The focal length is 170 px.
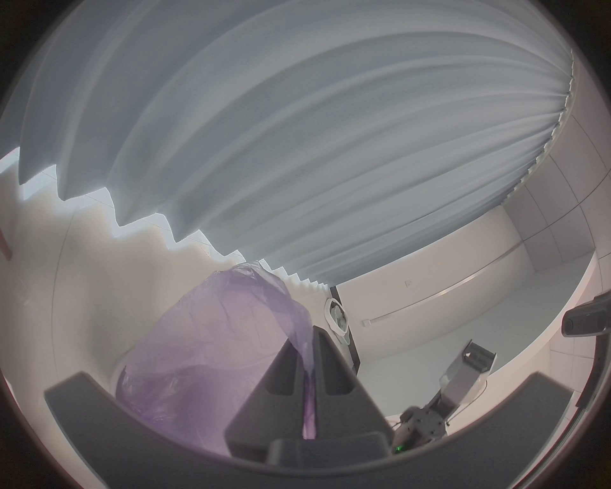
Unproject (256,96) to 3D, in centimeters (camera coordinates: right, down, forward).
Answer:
(-8.5, -26.0, 22.0)

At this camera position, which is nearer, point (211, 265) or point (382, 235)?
point (211, 265)

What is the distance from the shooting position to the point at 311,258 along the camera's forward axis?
1004mm

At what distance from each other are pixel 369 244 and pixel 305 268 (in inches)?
18.06

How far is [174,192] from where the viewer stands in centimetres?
38.1

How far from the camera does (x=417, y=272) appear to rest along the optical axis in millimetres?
1623

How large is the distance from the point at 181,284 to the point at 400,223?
1.13 m

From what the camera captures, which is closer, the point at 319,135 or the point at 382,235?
the point at 319,135

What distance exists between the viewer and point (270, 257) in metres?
0.88

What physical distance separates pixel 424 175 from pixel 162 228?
101.1 centimetres

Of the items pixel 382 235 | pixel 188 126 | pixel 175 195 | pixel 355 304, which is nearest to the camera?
pixel 188 126

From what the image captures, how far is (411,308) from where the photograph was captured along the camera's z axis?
1.58 m

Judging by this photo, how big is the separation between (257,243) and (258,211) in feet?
0.65

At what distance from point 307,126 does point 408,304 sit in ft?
6.46

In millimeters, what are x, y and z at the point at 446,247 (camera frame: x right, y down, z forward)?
(1605, 36, 1513)

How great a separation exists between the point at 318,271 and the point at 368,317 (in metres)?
1.08

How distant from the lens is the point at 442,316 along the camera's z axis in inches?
54.92

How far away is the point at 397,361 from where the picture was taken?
1.38m

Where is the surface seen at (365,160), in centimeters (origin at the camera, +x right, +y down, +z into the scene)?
(18.3, -25.5, 44.8)

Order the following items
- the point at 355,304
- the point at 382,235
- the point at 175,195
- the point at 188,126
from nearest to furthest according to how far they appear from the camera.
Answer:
the point at 188,126
the point at 175,195
the point at 382,235
the point at 355,304

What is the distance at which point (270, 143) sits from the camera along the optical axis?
13.17 inches

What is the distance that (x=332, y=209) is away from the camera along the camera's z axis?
638 millimetres
